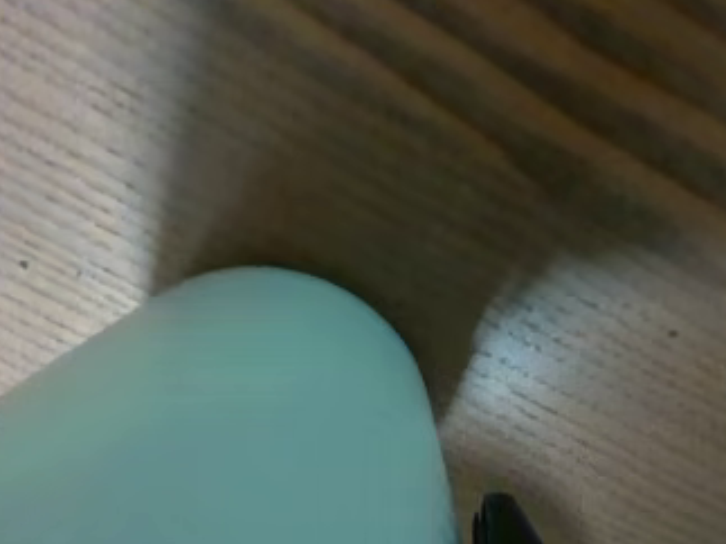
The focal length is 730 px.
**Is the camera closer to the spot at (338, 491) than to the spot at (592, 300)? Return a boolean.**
true

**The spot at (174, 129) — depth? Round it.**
12 cm

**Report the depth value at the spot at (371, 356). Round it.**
11 cm

